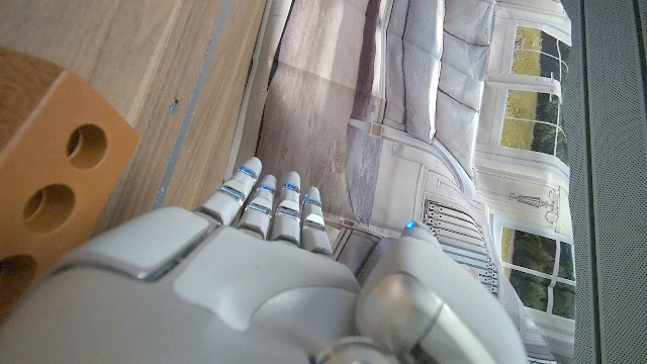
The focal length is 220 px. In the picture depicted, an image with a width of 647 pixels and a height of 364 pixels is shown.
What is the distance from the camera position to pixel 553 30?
629 millimetres

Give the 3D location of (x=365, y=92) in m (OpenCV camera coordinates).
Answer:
(0.096, -0.182, 0.464)

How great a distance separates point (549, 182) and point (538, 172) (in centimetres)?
3.4

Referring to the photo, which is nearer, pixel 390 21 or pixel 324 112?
pixel 324 112

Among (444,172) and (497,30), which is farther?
(497,30)

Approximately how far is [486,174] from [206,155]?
2.175ft

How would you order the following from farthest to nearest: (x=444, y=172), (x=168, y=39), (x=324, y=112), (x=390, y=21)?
(x=390, y=21) → (x=444, y=172) → (x=324, y=112) → (x=168, y=39)

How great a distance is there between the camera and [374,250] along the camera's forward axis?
42.5 cm

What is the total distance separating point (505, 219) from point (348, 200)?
45.5cm

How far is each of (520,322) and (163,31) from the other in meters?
0.711

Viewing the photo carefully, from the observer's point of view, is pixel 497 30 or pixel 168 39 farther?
pixel 497 30

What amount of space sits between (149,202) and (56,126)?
0.156 metres

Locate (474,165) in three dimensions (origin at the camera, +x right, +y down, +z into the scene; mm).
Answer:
(412, -54, 594)

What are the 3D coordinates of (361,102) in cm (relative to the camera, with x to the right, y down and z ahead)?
(8.6, -16.0, 45.7)

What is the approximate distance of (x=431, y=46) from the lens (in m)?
0.608

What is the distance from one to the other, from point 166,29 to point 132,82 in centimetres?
5.6

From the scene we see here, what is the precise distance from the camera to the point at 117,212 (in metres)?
0.186

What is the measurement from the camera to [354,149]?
0.438 m

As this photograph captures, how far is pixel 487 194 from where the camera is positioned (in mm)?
588

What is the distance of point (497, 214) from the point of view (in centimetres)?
58.0

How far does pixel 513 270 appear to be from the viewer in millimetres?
561

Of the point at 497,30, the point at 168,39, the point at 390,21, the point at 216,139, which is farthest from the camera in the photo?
the point at 497,30

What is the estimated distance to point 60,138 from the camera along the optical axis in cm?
9.1
